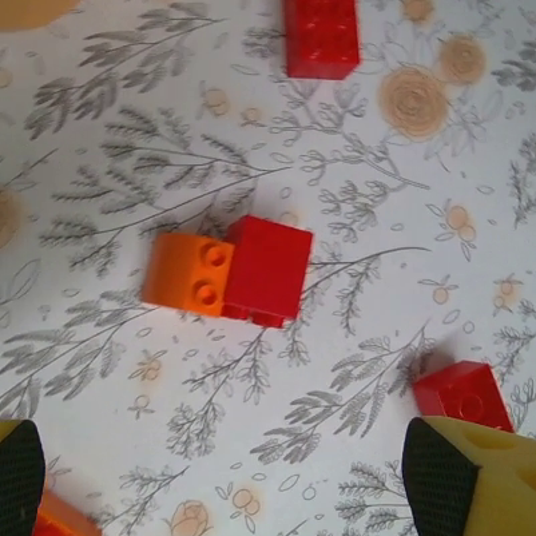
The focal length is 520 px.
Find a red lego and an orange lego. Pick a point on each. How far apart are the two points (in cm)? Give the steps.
Red lego: at (320, 7), depth ≈ 24.8 cm
Orange lego: at (189, 265), depth ≈ 21.5 cm
Gap across the image ≈ 13.7 cm
Depth gap = 24.8 − 21.5 = 3.3 cm
Distance = √(gap across the image² + depth gap²) = √(13.7² + 3.3²) = 14.1 cm
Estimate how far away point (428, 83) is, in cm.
27.8
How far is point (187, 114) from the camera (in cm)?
24.9
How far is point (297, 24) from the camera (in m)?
0.247
